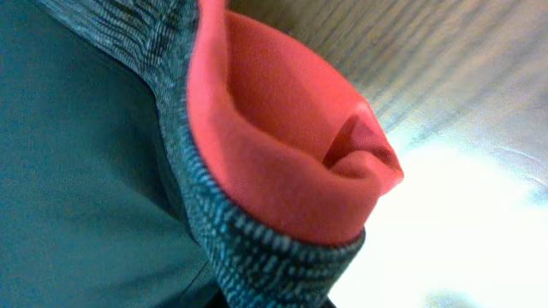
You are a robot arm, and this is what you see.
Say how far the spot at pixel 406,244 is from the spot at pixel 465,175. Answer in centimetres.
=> 4.7cm.
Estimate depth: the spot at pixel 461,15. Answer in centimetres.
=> 10.8cm.
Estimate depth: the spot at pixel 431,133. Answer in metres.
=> 0.126m.
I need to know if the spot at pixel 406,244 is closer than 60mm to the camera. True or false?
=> False.
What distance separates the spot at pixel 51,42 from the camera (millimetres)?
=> 134mm.
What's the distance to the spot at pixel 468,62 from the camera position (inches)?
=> 4.5in.
